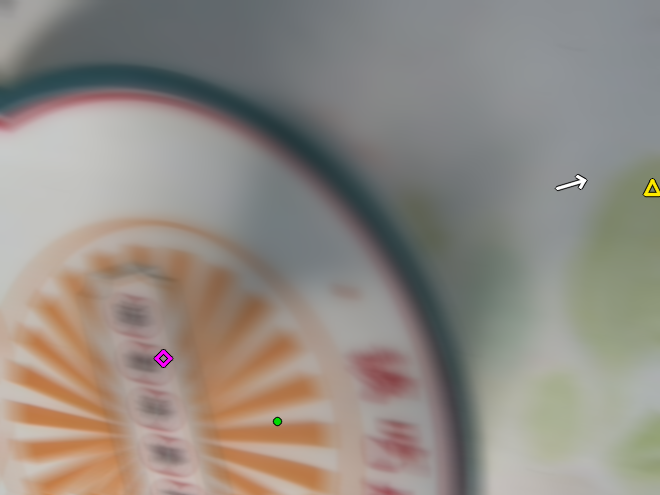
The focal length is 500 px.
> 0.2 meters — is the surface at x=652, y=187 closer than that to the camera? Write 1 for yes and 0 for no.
1
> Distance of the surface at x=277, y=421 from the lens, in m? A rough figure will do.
0.13
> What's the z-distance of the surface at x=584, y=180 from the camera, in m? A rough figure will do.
0.14
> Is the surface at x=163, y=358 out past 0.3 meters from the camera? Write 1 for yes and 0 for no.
0
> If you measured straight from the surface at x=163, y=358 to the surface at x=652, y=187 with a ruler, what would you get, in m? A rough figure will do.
0.14
